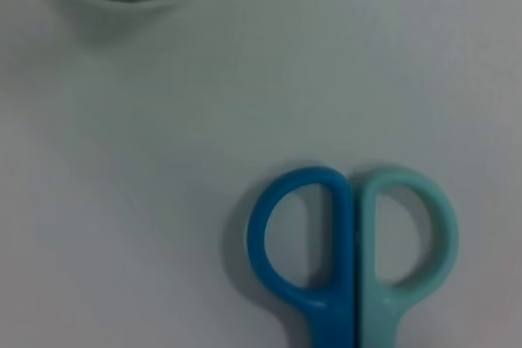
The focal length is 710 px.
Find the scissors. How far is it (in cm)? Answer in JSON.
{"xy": [354, 314], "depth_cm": 18.2}
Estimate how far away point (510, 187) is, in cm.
18.7
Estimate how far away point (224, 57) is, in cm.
18.5
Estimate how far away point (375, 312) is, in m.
0.18
